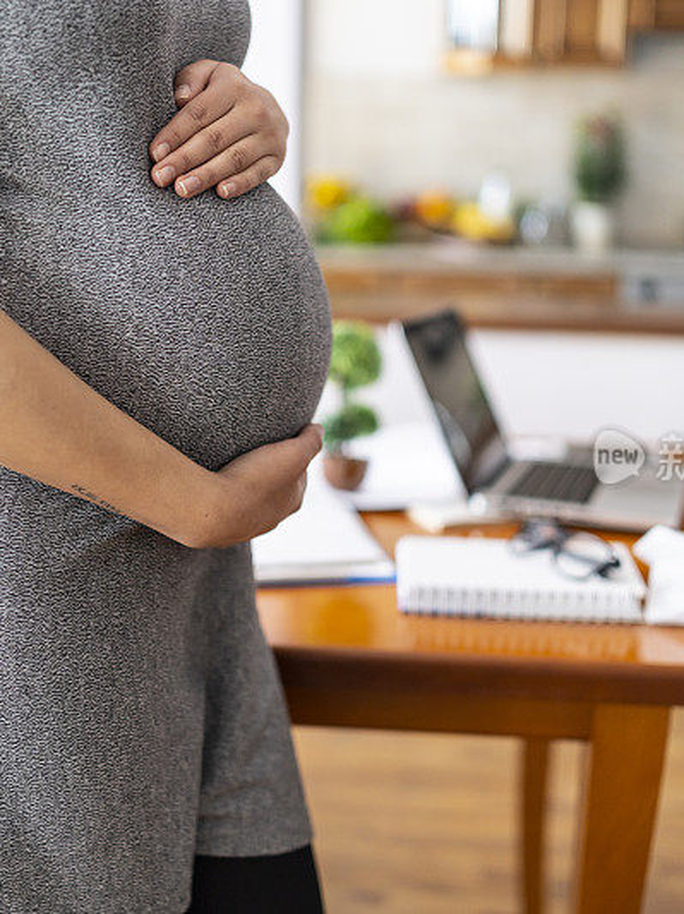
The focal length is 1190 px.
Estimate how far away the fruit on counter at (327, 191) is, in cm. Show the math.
Endpoints: (305, 191), (353, 191)
Actual span ≈ 21.2 cm
Span in the image = 353 - 305 = 48 px
Depth = focal length × actual span / span in the image = 1190 × 21.2 / 48 = 525.6 cm
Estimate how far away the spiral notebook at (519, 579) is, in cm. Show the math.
Endpoints: (395, 574), (644, 586)
Actual span ≈ 24.9 cm
Span in the image = √((644 - 395)² + (586 - 574)²) = 249 px
Depth = focal length × actual span / span in the image = 1190 × 24.9 / 249 = 119.0 cm
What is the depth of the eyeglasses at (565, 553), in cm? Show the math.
Endpoints: (515, 533), (621, 569)
Actual span ≈ 12.1 cm
Span in the image = √((621 - 515)² + (569 - 533)²) = 112 px
Depth = focal length × actual span / span in the image = 1190 × 12.1 / 112 = 128.6 cm
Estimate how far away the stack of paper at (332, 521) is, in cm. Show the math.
Endpoints: (251, 558), (391, 558)
Actual span ≈ 15.6 cm
Span in the image = 391 - 251 = 140 px
Depth = focal length × actual span / span in the image = 1190 × 15.6 / 140 = 132.6 cm
